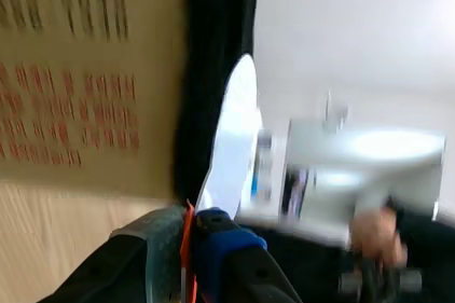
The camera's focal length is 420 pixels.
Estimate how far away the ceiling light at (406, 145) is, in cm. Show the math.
Actual size ≈ 56.0 cm
Edge pixels: (347, 145), (443, 145)
Size in the image = 443 - 347 = 96 px
Depth = focal length × actual size / size in the image = 420 × 56.0 / 96 = 245.0 cm
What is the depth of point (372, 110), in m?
2.468
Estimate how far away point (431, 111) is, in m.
2.405
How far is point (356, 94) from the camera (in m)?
2.473
